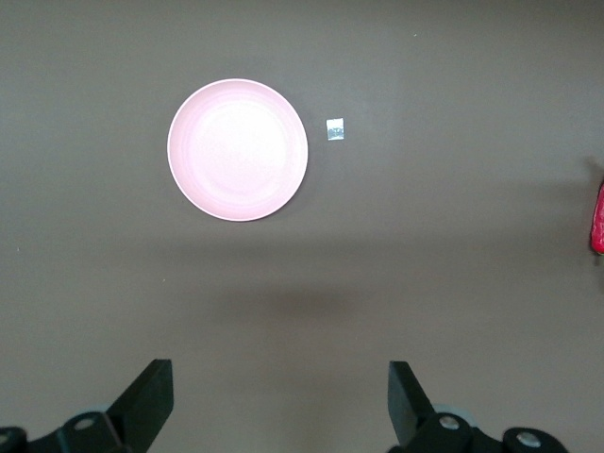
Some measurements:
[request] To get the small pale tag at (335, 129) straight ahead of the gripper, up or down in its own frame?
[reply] up
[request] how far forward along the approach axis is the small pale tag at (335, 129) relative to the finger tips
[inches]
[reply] 15.6 inches
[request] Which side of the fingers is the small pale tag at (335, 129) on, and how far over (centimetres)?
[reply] right 5.5 centimetres
